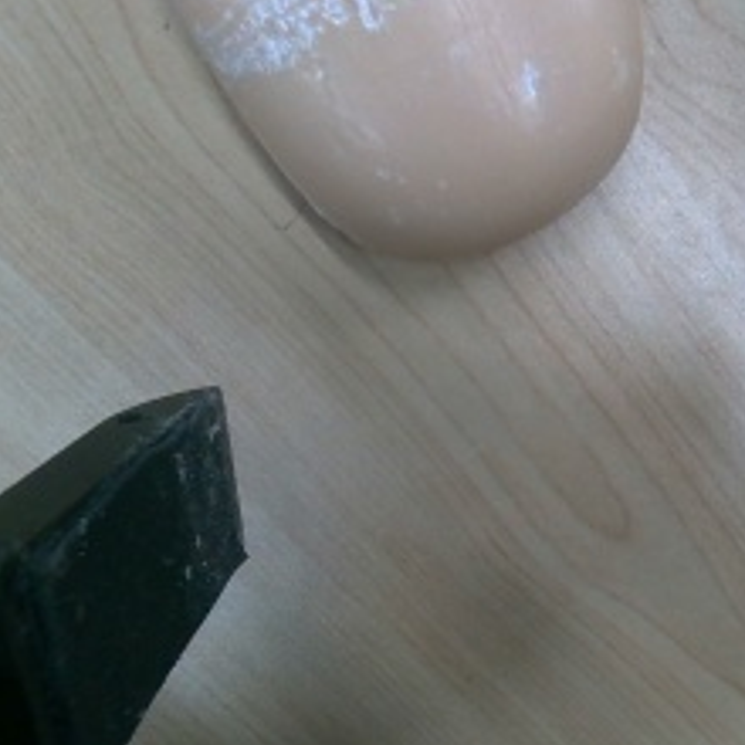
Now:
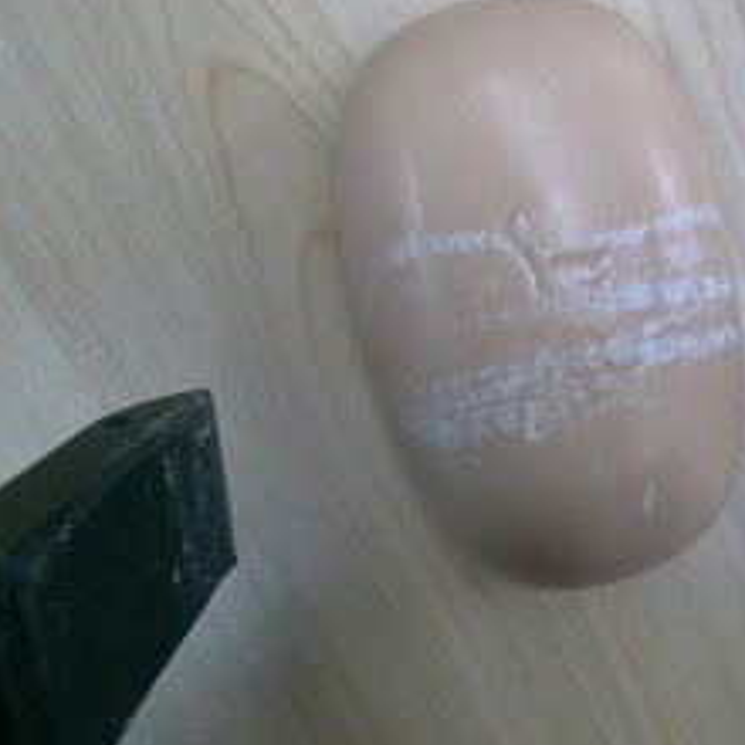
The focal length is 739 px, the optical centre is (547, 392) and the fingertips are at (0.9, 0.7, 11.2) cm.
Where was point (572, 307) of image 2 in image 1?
out of view
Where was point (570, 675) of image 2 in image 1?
[534, 387]
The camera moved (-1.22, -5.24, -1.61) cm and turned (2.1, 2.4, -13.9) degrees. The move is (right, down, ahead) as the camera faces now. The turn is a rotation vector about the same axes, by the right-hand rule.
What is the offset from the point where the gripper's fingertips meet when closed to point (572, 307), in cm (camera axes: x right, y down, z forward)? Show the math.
Same point in image 1: out of view, so can't triangulate
Estimated depth ≈ 10.3 cm
Right of the camera = (x - centre x) · depth / focal length = (572 - 547) · 10.3 / 739 = 0.3 cm
Down from the camera = (y - centre y) · depth / focal length = (307 - 392) · 10.3 / 739 = -1.2 cm
From the fingertips = (right, down, depth) - fingertips = (0.3, -1.2, 10.3) - (0.9, 0.7, 11.2) = (-0.6, -1.9, -0.9) cm
Between the fingers? no
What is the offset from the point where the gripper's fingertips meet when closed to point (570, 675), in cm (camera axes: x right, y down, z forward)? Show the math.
Same point in image 1: (534, 387)
Lens distortion: small
Without the rotation = (534, 387) rotated by (-2.1, -2.4, 13.9) degrees = (502, 407)
Shift in y = 407 - 675 = -268 px
Pixels from centre = 407 - 392 = 15 px
Depth = (focal length · move down - pixels from centre · move ahead) / shift = (739 · (-5.24) - 15 · (-1.61)) / (-268) = (-3872.36 - (-24.15)) / (-268) = -3848.21 / (-268) = 14.4 cm
Right of the camera = (x - centre x) · depth / focal length = (570 - 547) · 14.4 / 739 = 0.4 cm
Down from the camera = (y - centre y) · depth / focal length = (675 - 392) · 14.4 / 739 = 5.5 cm
From the fingertips = (right, down, depth) - fingertips = (0.4, 5.5, 14.4) - (0.9, 0.7, 11.2) = (-0.5, 4.8, 3.2) cm
Between the fingers? no
